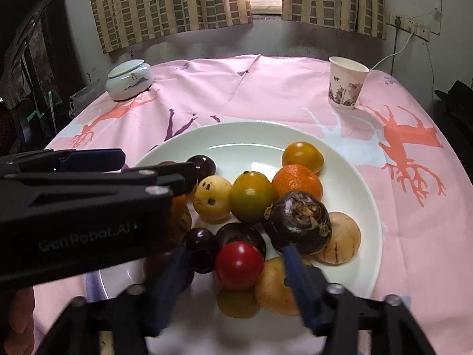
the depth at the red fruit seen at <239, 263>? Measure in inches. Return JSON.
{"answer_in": 4.7}
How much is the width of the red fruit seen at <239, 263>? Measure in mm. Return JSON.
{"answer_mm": 29}
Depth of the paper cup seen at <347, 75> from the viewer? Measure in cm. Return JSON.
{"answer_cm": 25.8}
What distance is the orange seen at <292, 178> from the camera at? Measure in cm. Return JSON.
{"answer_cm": 16.8}
